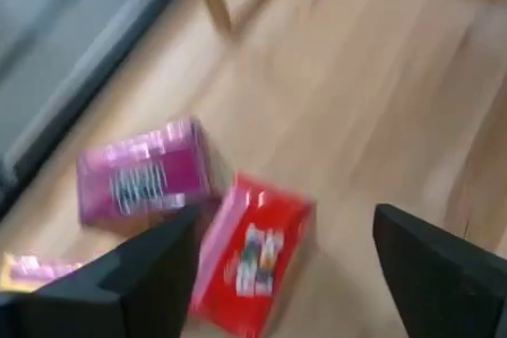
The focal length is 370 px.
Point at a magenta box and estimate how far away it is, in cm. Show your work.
Pixel: (142, 175)
Edges: (78, 189), (206, 157)
Apparent size = √((206 - 78)² + (189 - 157)²) = 132 px
Actual size ≈ 7.1 cm
Depth = focal length · actual size / apparent size = 370 · 7.1 / 132 = 19.9 cm
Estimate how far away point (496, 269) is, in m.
0.07
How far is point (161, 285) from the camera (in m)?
0.07
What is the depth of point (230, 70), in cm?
35.1
